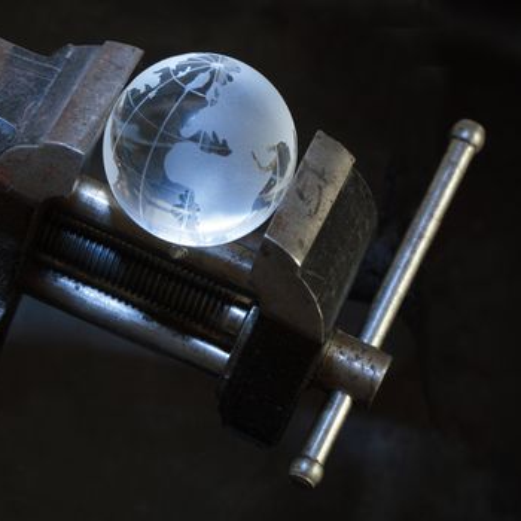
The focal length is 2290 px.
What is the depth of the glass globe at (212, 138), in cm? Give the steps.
Endpoints: (198, 51), (198, 247)
Physical size ≈ 6.1 cm
Size in the image = 247 - 51 = 196 px
Distance = focal length · physical size / size in the image = 2290 · 6.1 / 196 = 71.3 cm
